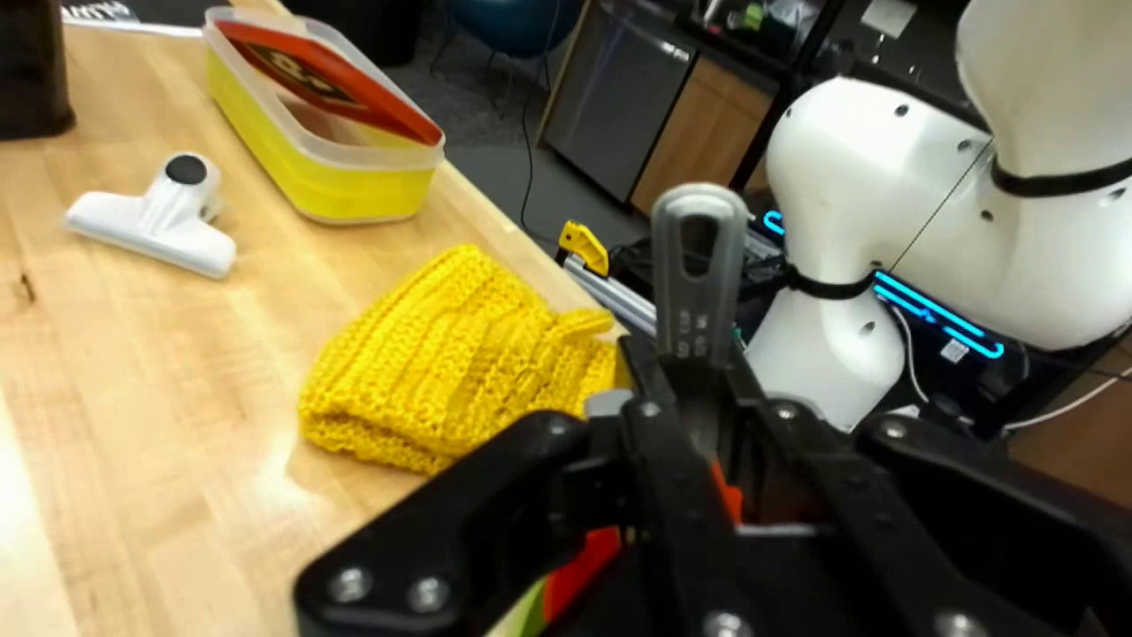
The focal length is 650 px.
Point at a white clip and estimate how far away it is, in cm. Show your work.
Location: (160, 216)
Edge pixels: (144, 255), (177, 153)
Size in the image = sqrt((177 - 144)^2 + (255 - 153)^2) = 107 px
Actual size ≈ 6.7 cm
Distance = focal length * actual size / size in the image = 650 * 6.7 / 107 = 40.7 cm
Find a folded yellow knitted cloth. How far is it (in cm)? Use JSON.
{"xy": [460, 372], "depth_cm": 34.3}
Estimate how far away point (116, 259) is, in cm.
37.6
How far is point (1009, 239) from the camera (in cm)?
41.6
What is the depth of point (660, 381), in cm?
14.3
